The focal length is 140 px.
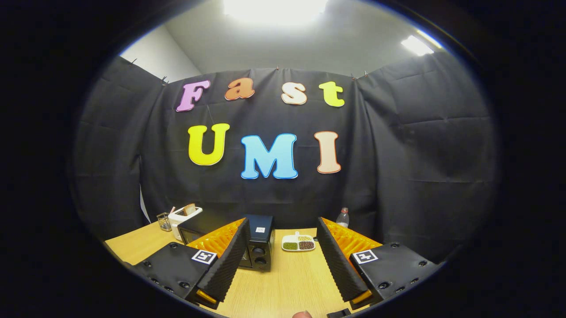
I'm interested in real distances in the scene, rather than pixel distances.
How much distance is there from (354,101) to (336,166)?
702 mm

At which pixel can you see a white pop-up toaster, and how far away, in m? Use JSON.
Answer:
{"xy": [185, 216], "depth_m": 0.484}

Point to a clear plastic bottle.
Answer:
(342, 217)

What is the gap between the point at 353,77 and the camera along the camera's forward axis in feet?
3.71

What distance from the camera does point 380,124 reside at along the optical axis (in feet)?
2.93

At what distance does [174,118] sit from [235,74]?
664 millimetres

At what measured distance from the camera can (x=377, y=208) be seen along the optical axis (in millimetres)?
855

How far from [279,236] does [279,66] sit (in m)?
1.56

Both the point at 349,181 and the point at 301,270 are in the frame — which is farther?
the point at 349,181

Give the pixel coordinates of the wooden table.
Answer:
[283, 287]

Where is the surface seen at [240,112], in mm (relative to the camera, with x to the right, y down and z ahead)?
(-326, -423, 923)

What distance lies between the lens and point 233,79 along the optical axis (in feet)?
3.11

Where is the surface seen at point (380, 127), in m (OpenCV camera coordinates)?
(0.706, -0.320, 0.896)

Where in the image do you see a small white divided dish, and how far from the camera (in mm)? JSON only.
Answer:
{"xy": [299, 243], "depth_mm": 558}

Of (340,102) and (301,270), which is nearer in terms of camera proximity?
(301,270)

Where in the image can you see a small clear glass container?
(164, 221)

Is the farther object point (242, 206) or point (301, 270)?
point (242, 206)

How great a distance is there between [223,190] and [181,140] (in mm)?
530

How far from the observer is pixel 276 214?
34.50 inches

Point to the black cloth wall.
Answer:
(420, 176)

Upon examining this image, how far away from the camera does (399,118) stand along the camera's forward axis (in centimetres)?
74.7

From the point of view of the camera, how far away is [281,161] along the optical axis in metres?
0.92

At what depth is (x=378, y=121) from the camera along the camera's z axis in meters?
0.91
